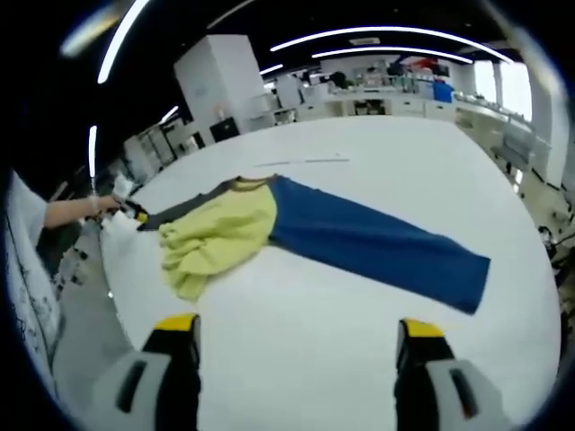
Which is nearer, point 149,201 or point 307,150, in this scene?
point 307,150

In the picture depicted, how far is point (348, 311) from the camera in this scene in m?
0.173

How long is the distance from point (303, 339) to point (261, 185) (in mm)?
349

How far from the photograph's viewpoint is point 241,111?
2.276m

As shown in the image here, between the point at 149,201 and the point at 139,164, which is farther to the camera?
the point at 139,164

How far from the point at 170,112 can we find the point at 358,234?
585.5 cm

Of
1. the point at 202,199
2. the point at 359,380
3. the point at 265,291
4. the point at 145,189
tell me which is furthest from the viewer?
the point at 145,189

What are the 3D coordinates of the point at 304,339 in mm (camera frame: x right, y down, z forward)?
(8, 109, 164)

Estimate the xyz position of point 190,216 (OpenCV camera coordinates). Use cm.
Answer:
(-26.0, -3.1, 41.3)

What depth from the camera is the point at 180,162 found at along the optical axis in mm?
1208

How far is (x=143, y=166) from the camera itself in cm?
374.6

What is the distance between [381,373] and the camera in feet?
0.387

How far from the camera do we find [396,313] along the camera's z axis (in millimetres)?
153

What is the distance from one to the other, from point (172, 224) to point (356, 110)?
4419mm

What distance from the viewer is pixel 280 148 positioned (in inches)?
24.62

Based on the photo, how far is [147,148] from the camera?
3.787 metres

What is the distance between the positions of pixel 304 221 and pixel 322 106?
220.1 centimetres

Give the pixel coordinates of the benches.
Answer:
[386,93]
